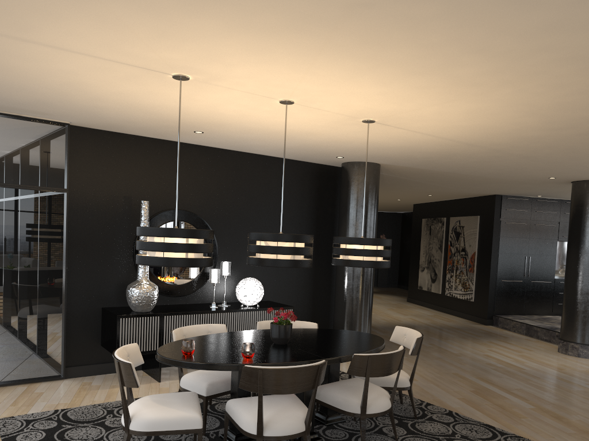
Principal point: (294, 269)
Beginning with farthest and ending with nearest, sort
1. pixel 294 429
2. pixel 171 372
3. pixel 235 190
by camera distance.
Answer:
pixel 235 190, pixel 171 372, pixel 294 429

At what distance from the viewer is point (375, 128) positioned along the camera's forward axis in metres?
4.90

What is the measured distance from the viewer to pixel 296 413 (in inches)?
140

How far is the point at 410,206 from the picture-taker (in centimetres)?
1506

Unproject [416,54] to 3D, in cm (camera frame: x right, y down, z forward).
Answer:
(70, -124, 292)

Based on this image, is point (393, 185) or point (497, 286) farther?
point (497, 286)

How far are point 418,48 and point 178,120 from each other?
9.15ft

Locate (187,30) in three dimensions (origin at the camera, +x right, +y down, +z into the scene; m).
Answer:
(-0.58, -1.28, 2.73)

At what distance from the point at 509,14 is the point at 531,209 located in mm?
9195

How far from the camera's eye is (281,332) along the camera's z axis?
4.12m

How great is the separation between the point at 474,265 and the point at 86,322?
8.29 meters

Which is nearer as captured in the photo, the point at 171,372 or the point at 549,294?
the point at 171,372

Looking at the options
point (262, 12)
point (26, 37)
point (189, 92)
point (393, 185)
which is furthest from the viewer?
point (393, 185)

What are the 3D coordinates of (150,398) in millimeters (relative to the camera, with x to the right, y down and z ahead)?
(-1049, 942, 3697)

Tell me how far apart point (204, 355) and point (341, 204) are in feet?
13.3

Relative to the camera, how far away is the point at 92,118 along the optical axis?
197 inches

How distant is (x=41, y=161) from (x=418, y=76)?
3.93 m

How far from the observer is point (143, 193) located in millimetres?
5882

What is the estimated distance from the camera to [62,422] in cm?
423

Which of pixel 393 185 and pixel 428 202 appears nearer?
pixel 393 185

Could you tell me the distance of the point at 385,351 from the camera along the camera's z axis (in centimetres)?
764

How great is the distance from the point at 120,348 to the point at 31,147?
9.14 ft

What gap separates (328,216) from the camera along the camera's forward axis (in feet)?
24.6
